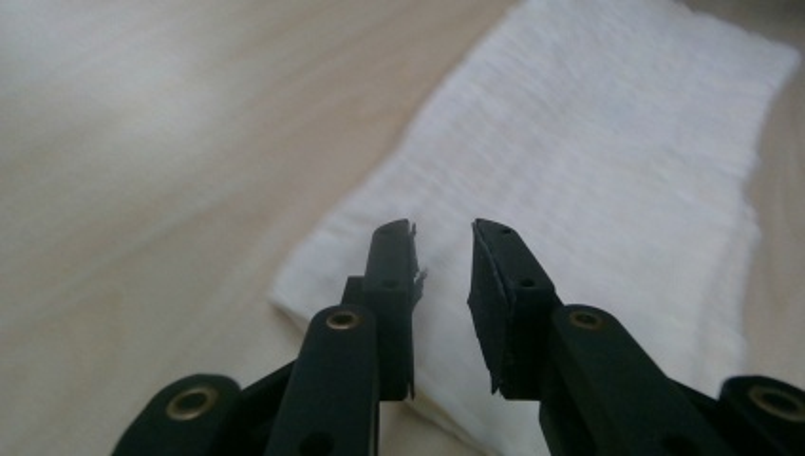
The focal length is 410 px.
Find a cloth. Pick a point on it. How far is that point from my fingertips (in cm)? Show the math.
Where the fingertips would meet: pixel (437, 255), depth: about 11.4 cm
Cloth: pixel (580, 139), depth: about 19.2 cm
Forward = object depth - fingertip depth = 19.2 - 11.4 = 7.8 cm
Right of the fingertips: about 7.3 cm
Down from the fingertips: about -4.9 cm
Distance = sqrt(forward^2 + right^2 + down^2) = sqrt(7.8^2 + 7.3^2 + (-4.9)^2) = 11.8 cm
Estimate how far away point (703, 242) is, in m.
0.168
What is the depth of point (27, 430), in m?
0.112
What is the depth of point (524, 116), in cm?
19.7
